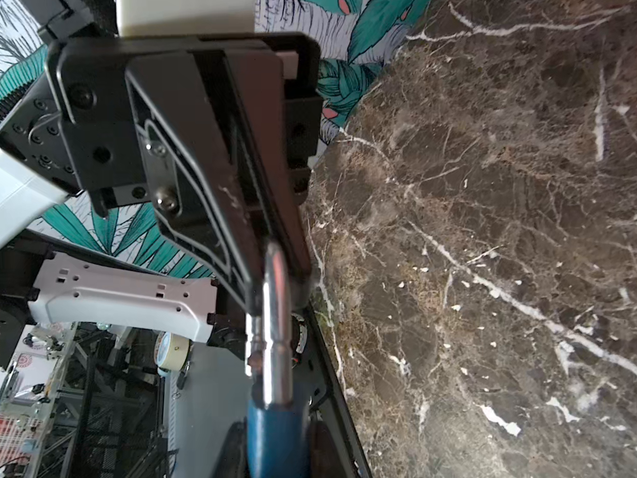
the silver shackle at (x=274, y=307) z-depth (m) = 0.077
more distant: the blue padlock at (x=274, y=457) or the spot at (x=452, y=470) = spot at (x=452, y=470)
lens-to-spot at (x=133, y=34) distance (m) = 0.115
depth difference (the spot at (x=470, y=164) farther than the spot at (x=30, y=181)) (m) = 0.187
which nearer the spot at (x=37, y=290) vs the spot at (x=335, y=117) = spot at (x=37, y=290)
